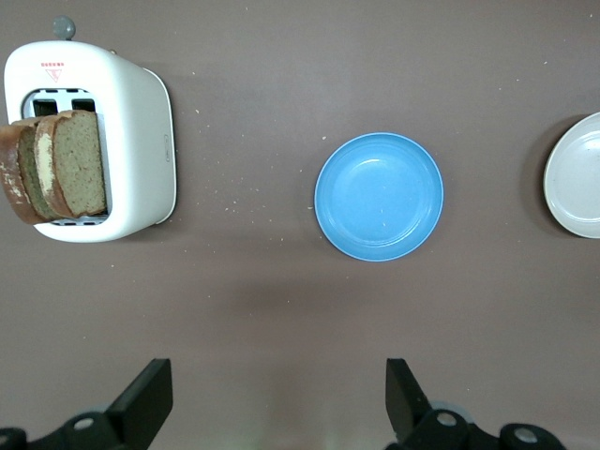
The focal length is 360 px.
(1) How far are the gripper fingertips from the blue plate near 380,187? Give it in cm.
Solution: 44.5 centimeters
(2) Q: fingertip offset to the slice near 67,142 in gripper frame? Give it in cm.
Solution: Left: 22.0 centimeters, up: 12.9 centimeters, forward: 19.8 centimeters
(3) Which way should I jog the tool to line it up with the white toaster near 52,77, left or right?
Solution: Left
(4) Up or down, going by the wrist camera, to point the end effector at the white toaster near 52,77?
Solution: Up
(5) How far forward along the gripper's axis does the white toaster near 52,77 sit relative to the gripper's fingertips? Give it in cm.
Solution: 23.8 centimeters
